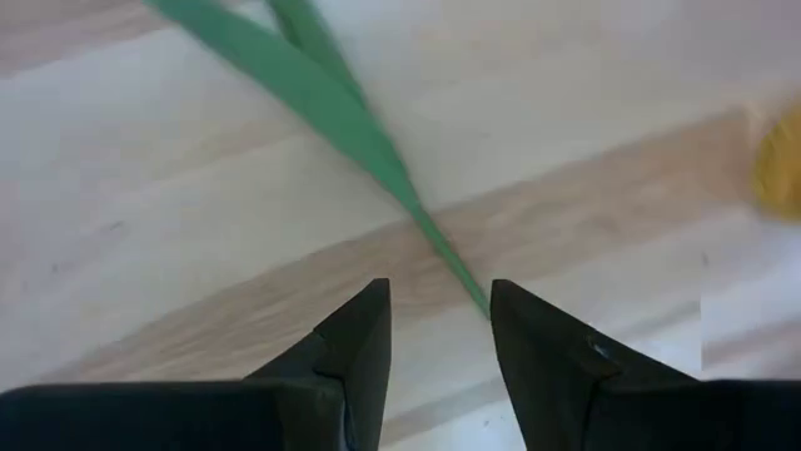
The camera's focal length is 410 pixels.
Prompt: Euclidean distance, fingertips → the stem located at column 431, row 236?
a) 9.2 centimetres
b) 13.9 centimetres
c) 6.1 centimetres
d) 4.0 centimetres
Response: c

